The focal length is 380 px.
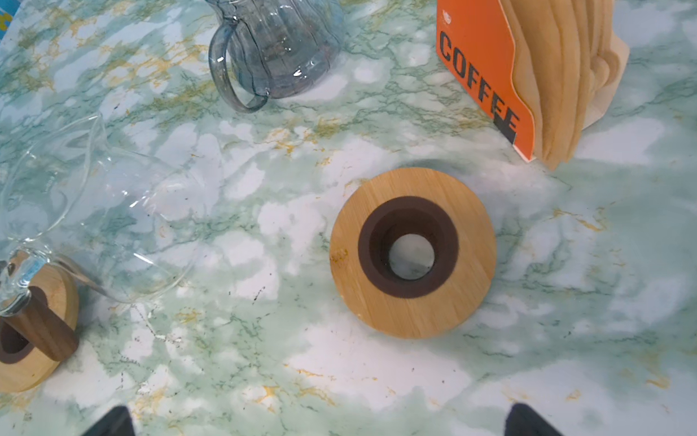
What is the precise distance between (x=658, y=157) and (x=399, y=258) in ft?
0.53

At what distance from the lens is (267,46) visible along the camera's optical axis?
0.28 m

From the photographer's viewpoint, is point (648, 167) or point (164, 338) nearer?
point (648, 167)

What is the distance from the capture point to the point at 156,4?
0.45m

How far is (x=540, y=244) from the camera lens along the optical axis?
0.24 m

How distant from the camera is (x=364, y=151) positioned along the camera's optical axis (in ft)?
0.97

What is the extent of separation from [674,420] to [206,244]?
0.30m

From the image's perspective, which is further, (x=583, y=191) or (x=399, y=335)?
(x=583, y=191)

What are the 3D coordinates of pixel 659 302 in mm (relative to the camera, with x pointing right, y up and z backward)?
(163, -42, -214)

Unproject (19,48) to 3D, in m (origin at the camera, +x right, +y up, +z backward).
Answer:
(-0.493, 0.238, -0.521)

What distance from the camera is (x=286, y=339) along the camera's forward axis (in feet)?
0.86

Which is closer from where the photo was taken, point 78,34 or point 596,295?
point 596,295

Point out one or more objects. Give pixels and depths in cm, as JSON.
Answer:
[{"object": "orange COFFEE box", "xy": [473, 31], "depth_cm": 23.3}]

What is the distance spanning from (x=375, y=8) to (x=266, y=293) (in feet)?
0.83

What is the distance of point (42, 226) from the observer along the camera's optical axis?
36.6cm

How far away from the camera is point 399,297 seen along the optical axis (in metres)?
0.22

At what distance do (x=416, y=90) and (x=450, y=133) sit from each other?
1.81 inches

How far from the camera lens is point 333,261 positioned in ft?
0.80
